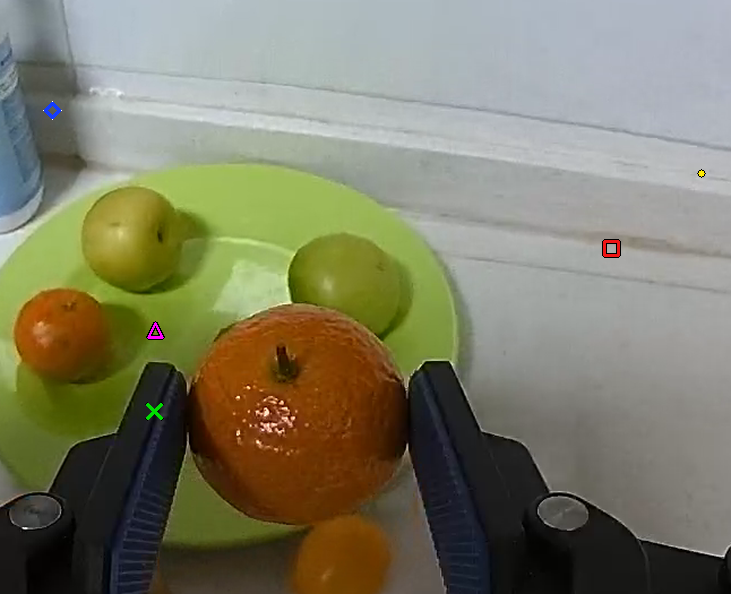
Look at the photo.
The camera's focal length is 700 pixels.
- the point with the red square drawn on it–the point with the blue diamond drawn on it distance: 34.1cm
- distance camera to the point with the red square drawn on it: 37.9cm
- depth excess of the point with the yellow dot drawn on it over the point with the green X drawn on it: 24.7cm
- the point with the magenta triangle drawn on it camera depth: 31.5cm
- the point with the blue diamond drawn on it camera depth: 38.3cm
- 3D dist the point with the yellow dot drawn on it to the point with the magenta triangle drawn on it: 29.7cm
